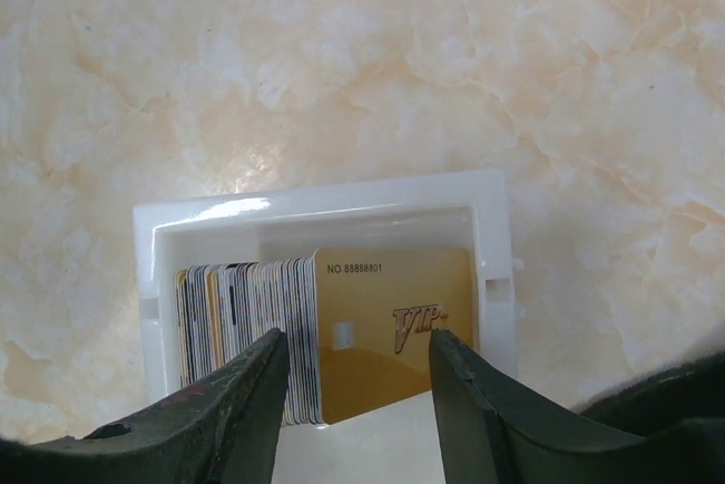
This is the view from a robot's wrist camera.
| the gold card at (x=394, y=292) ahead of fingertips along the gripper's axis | 1.2 centimetres |
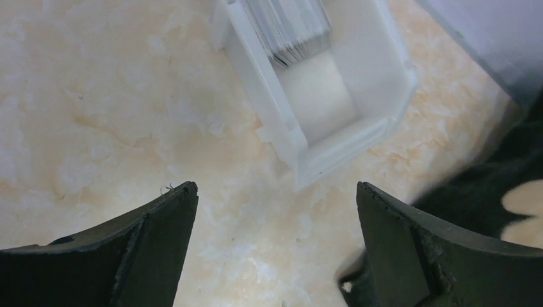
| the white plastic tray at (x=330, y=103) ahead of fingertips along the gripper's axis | 14.1 centimetres |
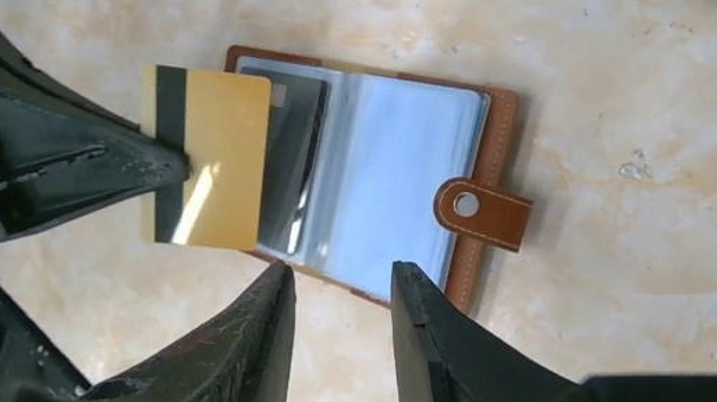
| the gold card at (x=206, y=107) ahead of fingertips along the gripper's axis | 11.3 centimetres |
